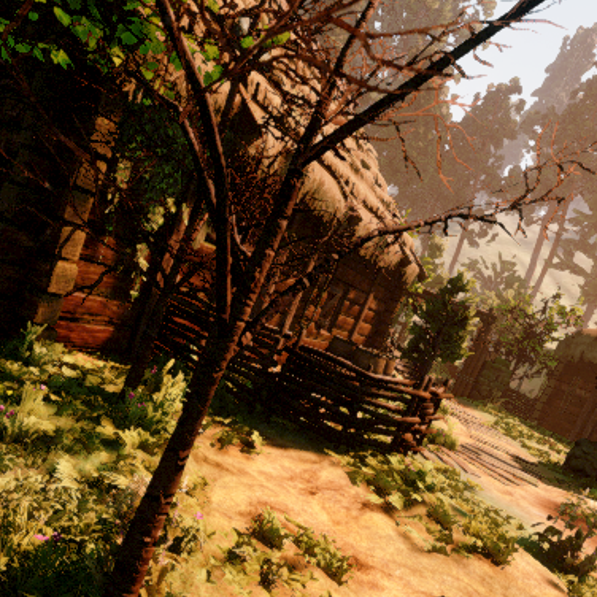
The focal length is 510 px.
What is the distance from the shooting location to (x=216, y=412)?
5645 millimetres

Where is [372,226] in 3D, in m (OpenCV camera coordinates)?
(1.53, -1.49, 11.51)

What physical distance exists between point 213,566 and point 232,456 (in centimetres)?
175

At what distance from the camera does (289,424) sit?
5.96 meters

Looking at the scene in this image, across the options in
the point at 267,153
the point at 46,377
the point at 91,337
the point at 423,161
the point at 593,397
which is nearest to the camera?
the point at 46,377

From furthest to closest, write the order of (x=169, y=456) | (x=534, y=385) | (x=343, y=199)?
(x=534, y=385) > (x=343, y=199) > (x=169, y=456)

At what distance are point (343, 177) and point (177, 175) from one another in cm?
481

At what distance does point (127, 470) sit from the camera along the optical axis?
359 cm

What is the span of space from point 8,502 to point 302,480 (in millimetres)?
2734

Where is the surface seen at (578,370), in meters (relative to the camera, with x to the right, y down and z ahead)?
(11.33, 3.12, 21.97)

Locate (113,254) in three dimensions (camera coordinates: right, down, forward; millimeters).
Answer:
(-2259, -508, 6045)

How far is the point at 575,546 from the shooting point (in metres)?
5.54

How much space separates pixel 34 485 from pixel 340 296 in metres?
9.47

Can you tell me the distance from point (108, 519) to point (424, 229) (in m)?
65.1

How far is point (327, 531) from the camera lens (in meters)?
4.07

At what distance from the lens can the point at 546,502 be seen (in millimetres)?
8422

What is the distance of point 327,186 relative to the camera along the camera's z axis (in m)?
9.25

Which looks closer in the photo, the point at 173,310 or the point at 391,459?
the point at 391,459

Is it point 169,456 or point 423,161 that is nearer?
point 169,456

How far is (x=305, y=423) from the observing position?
5888 millimetres

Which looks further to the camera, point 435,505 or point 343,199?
point 343,199

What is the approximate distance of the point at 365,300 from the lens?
13830 millimetres

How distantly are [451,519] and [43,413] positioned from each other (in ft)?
13.1
